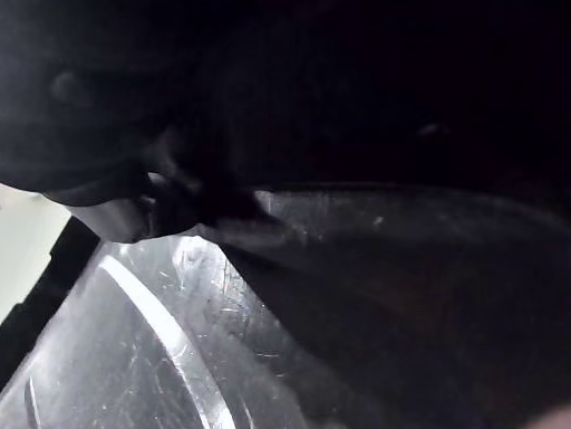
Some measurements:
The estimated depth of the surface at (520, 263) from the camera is 6.1 centimeters.
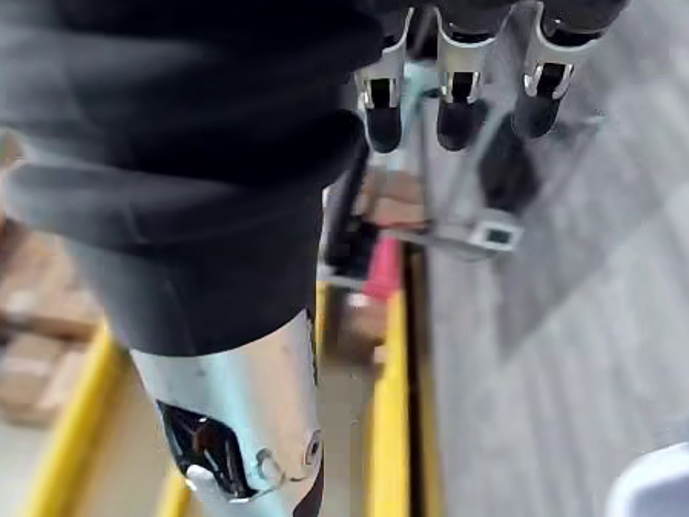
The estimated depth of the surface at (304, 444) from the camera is 9.0 centimeters.
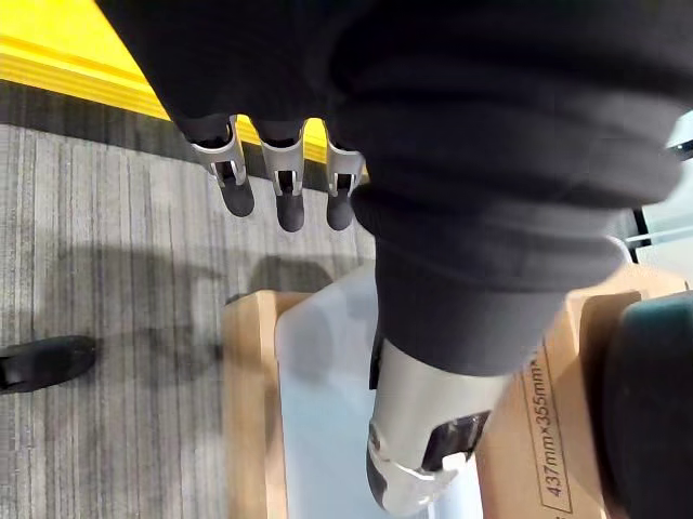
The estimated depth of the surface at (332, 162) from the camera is 14.5 centimeters.
